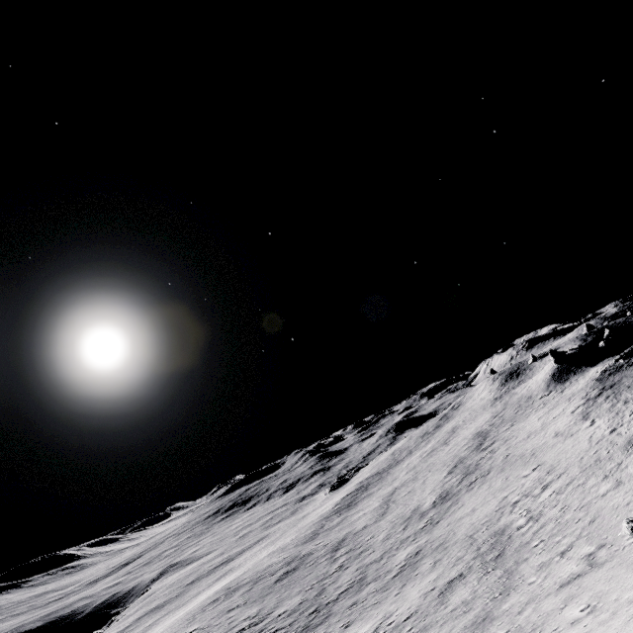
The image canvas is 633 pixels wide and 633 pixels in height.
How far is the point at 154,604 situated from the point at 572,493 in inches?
3652

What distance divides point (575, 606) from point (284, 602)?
98.1ft

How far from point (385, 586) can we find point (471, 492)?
585 inches

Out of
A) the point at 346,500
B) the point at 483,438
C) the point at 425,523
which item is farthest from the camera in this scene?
the point at 346,500

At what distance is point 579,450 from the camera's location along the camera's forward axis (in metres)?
29.3

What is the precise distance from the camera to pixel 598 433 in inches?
1177

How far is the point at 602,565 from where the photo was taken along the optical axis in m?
15.0

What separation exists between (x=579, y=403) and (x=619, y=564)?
3469cm

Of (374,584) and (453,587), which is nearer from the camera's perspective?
(453,587)

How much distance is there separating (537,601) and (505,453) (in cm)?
2871

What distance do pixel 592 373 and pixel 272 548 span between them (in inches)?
2630

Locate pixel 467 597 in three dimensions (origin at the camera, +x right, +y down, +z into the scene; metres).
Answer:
(9.37, 17.49, 19.67)

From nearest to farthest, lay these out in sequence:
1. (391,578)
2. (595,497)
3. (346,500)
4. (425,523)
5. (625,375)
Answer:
(595,497) < (391,578) < (425,523) < (625,375) < (346,500)

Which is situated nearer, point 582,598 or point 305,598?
point 582,598

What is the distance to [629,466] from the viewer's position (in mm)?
21922

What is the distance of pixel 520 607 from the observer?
51.2 feet

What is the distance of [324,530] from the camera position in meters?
54.9

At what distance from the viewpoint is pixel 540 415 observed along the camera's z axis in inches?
1845

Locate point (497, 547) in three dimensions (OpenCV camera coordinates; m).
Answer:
(13.32, 17.05, 23.36)

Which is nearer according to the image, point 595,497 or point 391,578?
point 595,497

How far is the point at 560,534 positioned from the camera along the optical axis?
65.2 feet

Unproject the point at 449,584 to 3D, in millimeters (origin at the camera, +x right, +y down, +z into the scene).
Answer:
(9444, 18993, 22469)

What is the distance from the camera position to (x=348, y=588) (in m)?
29.5
